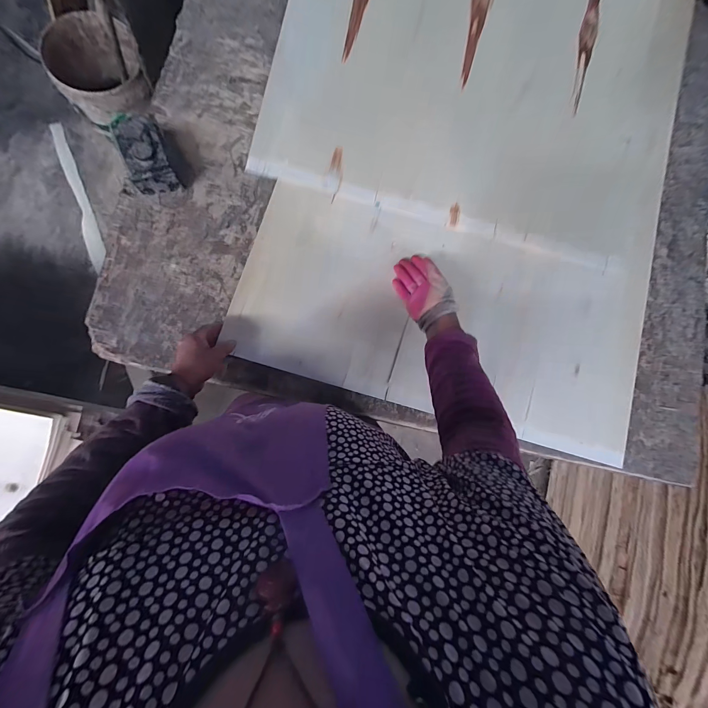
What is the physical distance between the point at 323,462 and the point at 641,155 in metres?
1.000

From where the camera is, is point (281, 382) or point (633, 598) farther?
point (633, 598)

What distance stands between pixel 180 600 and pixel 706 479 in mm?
1435

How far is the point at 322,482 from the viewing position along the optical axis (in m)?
0.232

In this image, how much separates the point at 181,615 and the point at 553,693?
0.183m

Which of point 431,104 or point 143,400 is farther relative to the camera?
point 431,104

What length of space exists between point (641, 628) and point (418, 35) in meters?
1.770

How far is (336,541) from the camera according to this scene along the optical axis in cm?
19.7

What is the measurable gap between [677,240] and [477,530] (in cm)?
95.0

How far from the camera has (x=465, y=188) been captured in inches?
25.86

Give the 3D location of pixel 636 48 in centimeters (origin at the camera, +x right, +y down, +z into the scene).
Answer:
(66.8, -72.2, 72.0)

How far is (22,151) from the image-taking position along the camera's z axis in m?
1.300

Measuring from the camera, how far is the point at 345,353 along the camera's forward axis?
1.902 ft

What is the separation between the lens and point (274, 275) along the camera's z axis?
562 millimetres

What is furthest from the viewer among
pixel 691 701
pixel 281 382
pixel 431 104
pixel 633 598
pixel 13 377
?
pixel 13 377

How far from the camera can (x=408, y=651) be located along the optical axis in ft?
0.493

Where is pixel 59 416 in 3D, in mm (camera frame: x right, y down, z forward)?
(-673, 142, 709)

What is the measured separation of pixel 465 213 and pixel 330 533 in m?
0.652

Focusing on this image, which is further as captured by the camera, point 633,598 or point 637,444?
point 633,598

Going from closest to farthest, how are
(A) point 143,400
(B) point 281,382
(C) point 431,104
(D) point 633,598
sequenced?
(A) point 143,400 < (B) point 281,382 < (C) point 431,104 < (D) point 633,598

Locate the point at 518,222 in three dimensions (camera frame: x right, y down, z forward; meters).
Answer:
(0.357, -0.285, 0.665)

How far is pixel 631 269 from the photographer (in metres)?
0.685

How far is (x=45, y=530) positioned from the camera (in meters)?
0.272
